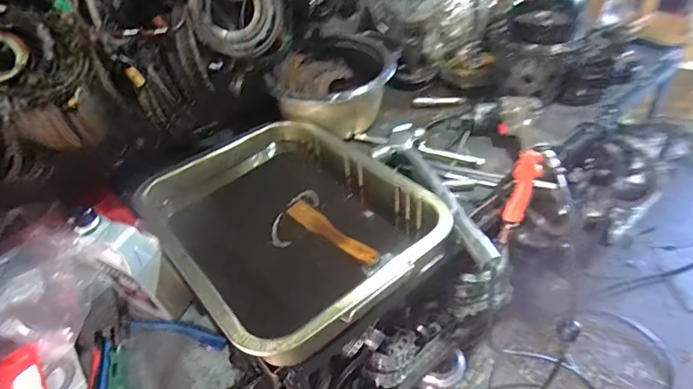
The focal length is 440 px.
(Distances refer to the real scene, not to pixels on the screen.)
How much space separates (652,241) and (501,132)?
1.288 metres

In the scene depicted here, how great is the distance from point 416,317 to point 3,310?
34.04 inches

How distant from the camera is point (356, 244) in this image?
2.364 feet

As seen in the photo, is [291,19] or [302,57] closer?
[291,19]

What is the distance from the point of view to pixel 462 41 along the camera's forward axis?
3.927 ft

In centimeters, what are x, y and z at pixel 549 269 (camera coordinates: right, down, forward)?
(69.5, 25.7, 151.7)

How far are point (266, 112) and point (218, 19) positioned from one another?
0.314 metres

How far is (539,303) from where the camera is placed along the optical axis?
1522 millimetres

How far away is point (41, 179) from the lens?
2.858 feet

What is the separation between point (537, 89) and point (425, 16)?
35.2cm

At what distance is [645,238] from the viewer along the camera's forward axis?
1.905m

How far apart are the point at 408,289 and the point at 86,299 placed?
58.0 cm

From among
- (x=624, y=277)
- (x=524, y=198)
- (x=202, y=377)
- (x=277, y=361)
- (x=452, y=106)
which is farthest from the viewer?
(x=624, y=277)

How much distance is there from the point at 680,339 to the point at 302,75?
4.841 feet

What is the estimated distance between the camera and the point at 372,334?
0.902 metres

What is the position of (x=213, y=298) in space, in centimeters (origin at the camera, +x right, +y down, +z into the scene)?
(-18.4, 14.3, 60.9)

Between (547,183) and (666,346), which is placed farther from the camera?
(666,346)

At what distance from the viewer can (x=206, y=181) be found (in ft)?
3.001

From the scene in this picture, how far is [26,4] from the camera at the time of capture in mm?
685

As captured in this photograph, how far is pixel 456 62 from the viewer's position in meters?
1.205

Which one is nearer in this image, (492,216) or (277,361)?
(277,361)

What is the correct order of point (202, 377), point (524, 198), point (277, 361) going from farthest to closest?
point (524, 198) → point (202, 377) → point (277, 361)

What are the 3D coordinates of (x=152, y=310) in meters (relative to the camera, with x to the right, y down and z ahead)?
(-0.335, 0.202, 0.763)
